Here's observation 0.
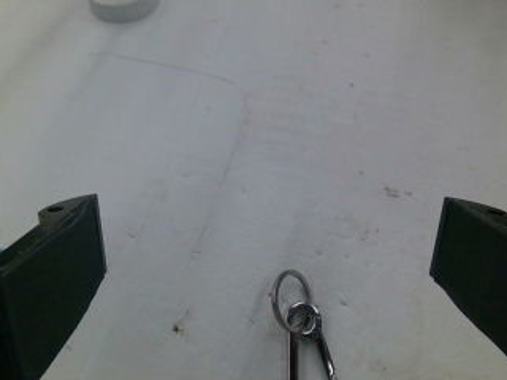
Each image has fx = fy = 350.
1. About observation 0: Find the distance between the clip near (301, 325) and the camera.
178 mm
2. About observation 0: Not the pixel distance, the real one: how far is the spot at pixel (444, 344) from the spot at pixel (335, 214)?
85 mm
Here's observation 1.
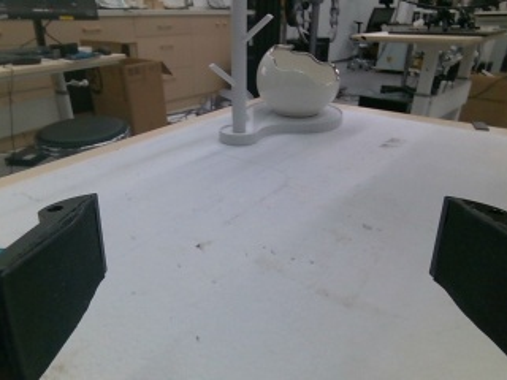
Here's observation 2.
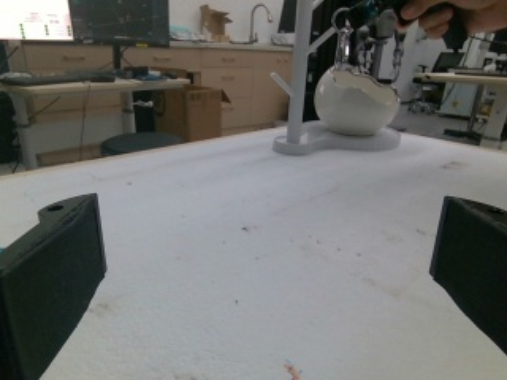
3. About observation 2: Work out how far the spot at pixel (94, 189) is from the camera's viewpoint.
345 mm
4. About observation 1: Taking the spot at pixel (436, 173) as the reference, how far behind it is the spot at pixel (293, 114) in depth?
154 mm
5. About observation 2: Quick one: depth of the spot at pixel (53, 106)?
1644 mm
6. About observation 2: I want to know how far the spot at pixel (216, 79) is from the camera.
2784 mm
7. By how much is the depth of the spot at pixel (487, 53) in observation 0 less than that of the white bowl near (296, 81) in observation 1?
260 mm
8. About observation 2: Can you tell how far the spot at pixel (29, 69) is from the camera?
2004 mm
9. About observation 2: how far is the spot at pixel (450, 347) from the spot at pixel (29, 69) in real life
2481 mm
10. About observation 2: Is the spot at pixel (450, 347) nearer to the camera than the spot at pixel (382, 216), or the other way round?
The spot at pixel (450, 347)
